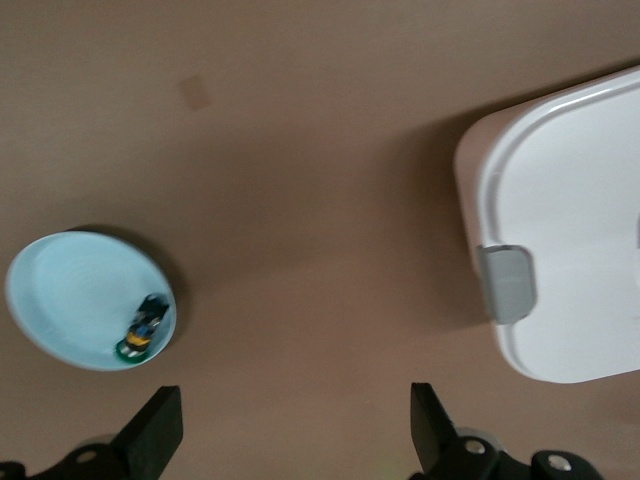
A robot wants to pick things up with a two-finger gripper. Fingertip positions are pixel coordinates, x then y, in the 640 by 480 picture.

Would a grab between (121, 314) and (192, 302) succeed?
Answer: Yes

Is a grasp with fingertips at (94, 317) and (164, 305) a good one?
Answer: No

